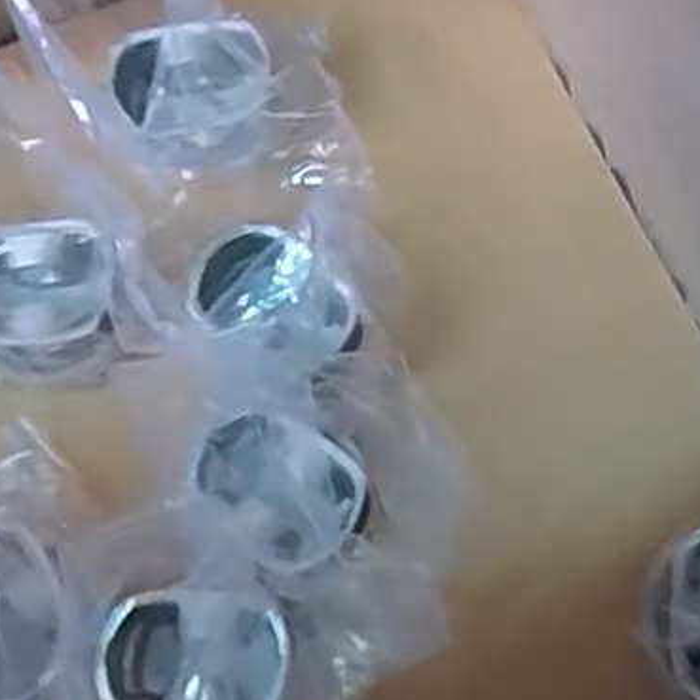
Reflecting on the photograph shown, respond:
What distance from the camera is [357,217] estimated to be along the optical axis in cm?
48.3

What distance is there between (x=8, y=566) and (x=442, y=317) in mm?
220

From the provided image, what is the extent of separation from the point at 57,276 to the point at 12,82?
0.087 m

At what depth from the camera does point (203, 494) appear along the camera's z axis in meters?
0.494

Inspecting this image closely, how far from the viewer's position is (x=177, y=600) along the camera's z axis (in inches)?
19.02

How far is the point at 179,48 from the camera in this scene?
555 mm

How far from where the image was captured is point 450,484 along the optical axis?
530 mm

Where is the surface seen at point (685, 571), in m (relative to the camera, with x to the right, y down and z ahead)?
(0.138, 0.092, 0.463)

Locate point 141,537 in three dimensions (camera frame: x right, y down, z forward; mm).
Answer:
(-84, 77, 486)

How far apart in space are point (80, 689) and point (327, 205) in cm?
21.5

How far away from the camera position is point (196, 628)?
19.17 inches

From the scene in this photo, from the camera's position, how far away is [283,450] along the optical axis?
19.65 inches

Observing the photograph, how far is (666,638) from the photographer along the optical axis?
45.7 centimetres

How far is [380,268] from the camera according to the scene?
0.500 metres

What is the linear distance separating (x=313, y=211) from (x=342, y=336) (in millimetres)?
58

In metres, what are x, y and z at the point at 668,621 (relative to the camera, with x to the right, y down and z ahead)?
(0.129, 0.110, 0.458)
